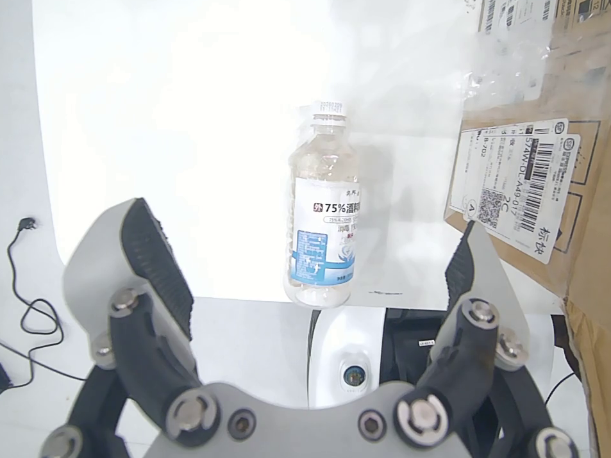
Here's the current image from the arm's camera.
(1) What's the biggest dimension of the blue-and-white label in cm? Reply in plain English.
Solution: In real life, the blue-and-white label is about 8.9 cm long.
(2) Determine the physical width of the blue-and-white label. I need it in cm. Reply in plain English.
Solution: The blue-and-white label measures 5.2 cm across.
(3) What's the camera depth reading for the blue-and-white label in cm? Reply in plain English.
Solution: In this image, the depth of the blue-and-white label is roughly 25.0 cm.
